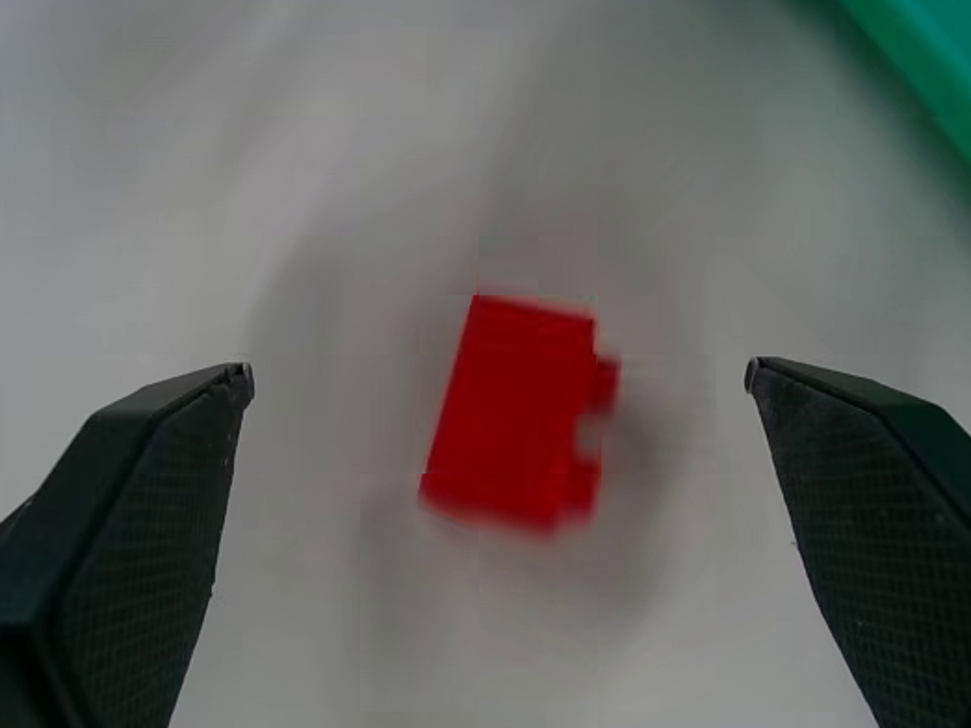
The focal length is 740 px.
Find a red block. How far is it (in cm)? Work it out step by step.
Position in the image: (517, 411)
Edges: (501, 524), (545, 305)
Apparent span = √((545 − 501)² + (524 − 305)²) = 223 px
True span ≈ 3.3 cm
Depth = focal length × true span ÷ apparent span = 740 × 3.3 ÷ 223 = 11.0 cm
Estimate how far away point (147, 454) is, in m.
0.070
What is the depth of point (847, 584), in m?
0.078
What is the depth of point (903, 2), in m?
0.133
